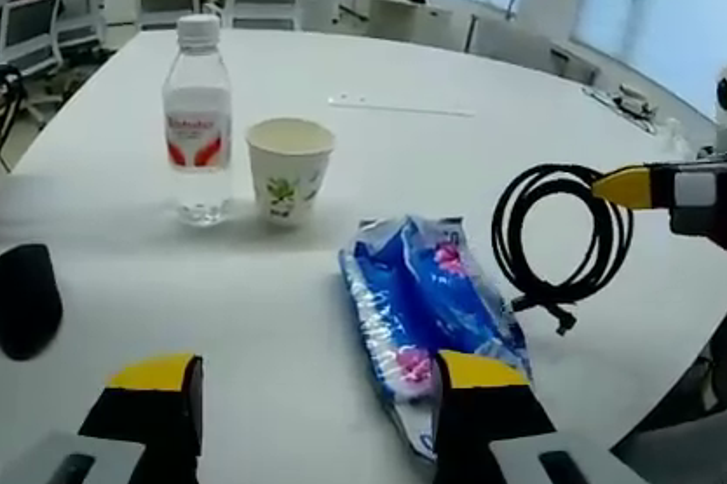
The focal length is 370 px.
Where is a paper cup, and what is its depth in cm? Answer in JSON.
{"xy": [292, 169], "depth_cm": 28.9}
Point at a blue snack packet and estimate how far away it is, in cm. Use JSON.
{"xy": [426, 315], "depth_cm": 23.0}
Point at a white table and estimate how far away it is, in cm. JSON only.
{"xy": [325, 410], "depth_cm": 19.8}
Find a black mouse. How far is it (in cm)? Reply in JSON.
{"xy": [23, 300], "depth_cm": 19.7}
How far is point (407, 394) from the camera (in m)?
0.193
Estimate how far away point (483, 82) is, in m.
0.897
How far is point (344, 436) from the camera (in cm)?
18.5
